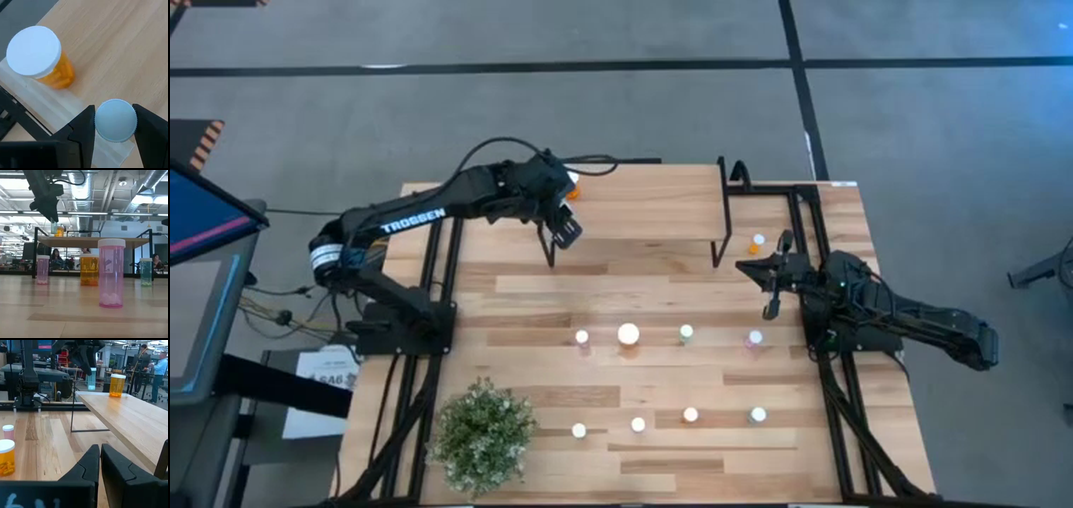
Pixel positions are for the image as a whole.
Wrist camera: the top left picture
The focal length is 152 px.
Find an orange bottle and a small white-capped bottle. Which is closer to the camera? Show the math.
Orange bottle: pixel (40, 56), depth ≈ 12.1 cm
Small white-capped bottle: pixel (115, 119), depth ≈ 9.0 cm
Compare the depths: 9.0 < 12.1
Closer: small white-capped bottle
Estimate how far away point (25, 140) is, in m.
0.319
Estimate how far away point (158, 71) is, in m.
0.176
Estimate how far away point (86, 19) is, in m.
0.205
